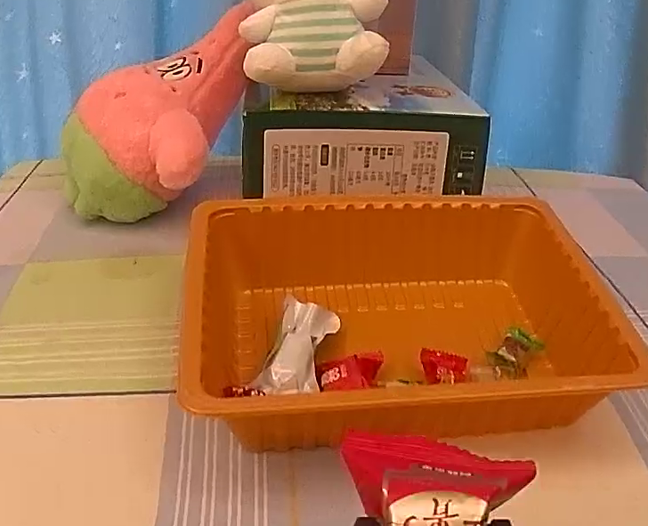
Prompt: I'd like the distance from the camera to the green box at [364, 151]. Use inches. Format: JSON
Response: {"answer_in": 21.3}

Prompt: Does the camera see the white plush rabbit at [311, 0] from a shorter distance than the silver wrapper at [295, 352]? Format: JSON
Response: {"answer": false}

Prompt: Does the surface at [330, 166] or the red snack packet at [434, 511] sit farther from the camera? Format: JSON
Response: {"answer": "surface at [330, 166]"}

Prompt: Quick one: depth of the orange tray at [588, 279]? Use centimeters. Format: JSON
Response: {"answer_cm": 42.6}

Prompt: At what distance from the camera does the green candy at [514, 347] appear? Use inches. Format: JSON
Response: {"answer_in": 17.2}

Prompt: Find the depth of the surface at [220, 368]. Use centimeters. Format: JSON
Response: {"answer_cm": 38.3}

